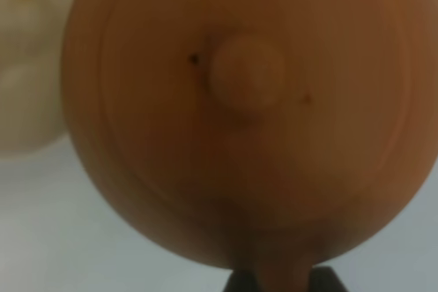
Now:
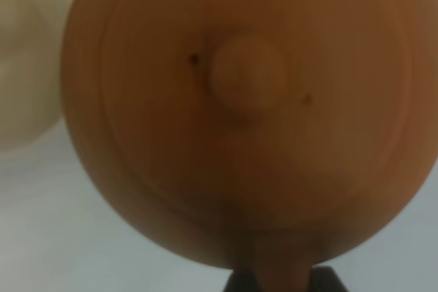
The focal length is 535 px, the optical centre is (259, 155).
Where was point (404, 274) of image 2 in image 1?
[413, 280]
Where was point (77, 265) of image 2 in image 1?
[90, 267]
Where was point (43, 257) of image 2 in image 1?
[56, 259]
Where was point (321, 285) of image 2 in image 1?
on the gripper
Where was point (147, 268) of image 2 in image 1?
[158, 271]
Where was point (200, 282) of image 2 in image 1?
[210, 286]
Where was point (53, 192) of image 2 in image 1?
[67, 195]
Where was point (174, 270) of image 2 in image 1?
[185, 273]
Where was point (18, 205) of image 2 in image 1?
[33, 207]
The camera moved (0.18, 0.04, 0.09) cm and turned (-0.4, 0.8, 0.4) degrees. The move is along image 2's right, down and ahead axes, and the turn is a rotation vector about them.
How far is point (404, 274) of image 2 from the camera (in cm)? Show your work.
Same point in image 1: (413, 280)
Lens distortion: small
With the camera's turn undone = (413, 280) rotated by (0.4, -0.8, -0.4) degrees = (406, 275)
Shift in x = 406 - 404 = 2 px, too small to triangulate
Depth ≈ 44.5 cm
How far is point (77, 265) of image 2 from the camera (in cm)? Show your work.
Same point in image 1: (90, 267)
Lens distortion: small
With the camera's turn undone = (90, 267) rotated by (0.4, -0.8, -0.4) degrees = (83, 265)
Shift in x = 83 - 77 = 6 px, too small to triangulate
Depth ≈ 25.8 cm
